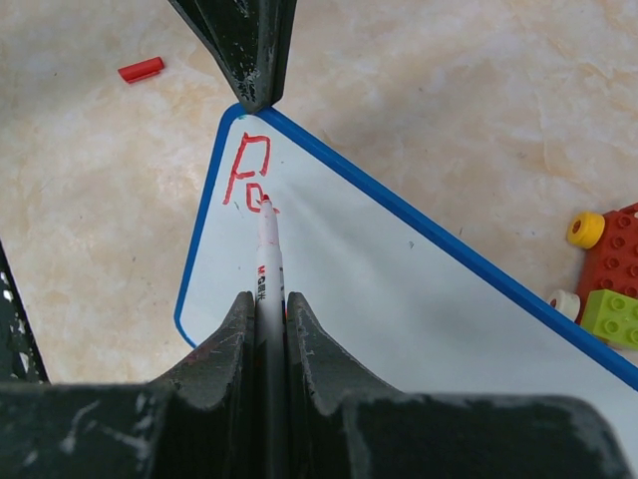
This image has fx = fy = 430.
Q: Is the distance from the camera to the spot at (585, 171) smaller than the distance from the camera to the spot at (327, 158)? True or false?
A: False.
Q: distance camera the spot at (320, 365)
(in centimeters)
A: Approx. 8.4 centimeters.
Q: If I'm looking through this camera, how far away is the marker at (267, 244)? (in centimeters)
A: Approx. 15.6 centimeters.
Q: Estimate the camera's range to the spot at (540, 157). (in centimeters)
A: Approx. 37.0 centimeters.
